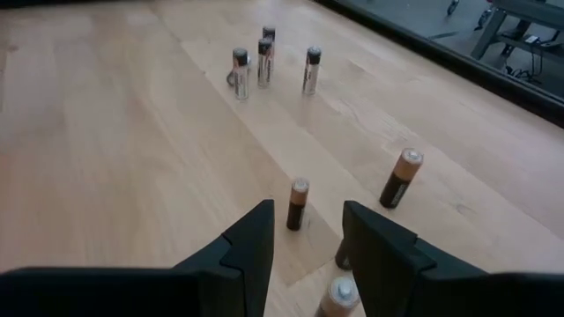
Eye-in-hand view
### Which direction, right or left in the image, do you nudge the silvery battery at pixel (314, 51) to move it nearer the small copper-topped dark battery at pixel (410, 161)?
right

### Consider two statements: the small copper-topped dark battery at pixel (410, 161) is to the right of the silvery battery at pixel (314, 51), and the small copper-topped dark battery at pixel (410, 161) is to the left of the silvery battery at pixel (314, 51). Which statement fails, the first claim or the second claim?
the second claim

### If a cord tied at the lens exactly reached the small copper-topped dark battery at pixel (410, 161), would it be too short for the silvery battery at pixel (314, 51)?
yes

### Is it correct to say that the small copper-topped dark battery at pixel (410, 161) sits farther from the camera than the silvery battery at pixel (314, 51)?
no

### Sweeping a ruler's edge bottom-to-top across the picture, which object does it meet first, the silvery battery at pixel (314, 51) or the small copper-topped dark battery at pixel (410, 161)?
the small copper-topped dark battery

